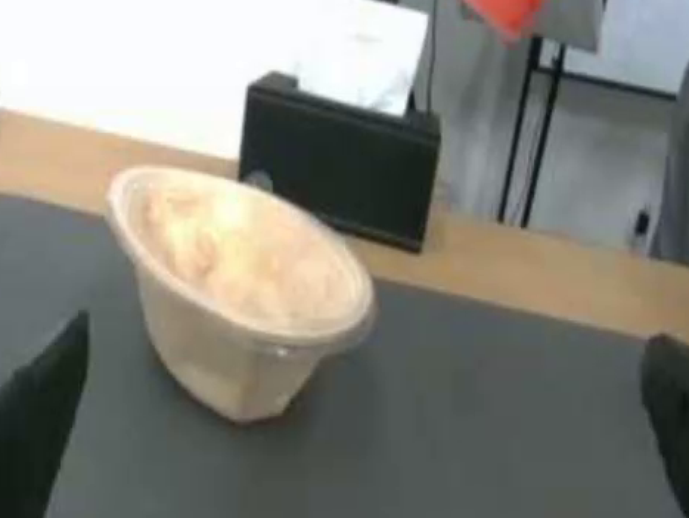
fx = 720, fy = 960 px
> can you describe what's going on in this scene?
a beige takeout-style bowl with a clear lid is sitting tilted-looking on a dark grey mat on a wooden table, with a black box holding white tissues behind it. dark gripper fingertips poke in at the left and right edges. the background has a grey floor, some thin black legs and a bit of something red-orange at the top.
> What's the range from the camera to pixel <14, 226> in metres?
0.554 meters
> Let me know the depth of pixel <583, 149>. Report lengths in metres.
3.458 meters
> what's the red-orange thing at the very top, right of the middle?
not sure, just a red-orange pointed shape
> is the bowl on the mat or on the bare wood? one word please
mat
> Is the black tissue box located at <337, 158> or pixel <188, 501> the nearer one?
pixel <188, 501>
